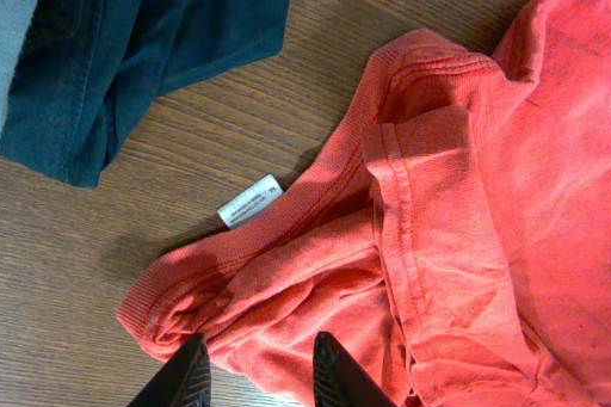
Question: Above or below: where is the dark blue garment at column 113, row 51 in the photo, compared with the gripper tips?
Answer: Above

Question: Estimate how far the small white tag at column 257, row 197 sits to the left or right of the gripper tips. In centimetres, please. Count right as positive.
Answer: -0.4

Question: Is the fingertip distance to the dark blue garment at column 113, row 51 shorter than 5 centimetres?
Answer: No

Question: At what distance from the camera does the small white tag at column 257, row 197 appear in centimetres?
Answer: 19.7

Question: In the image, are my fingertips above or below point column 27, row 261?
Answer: Below

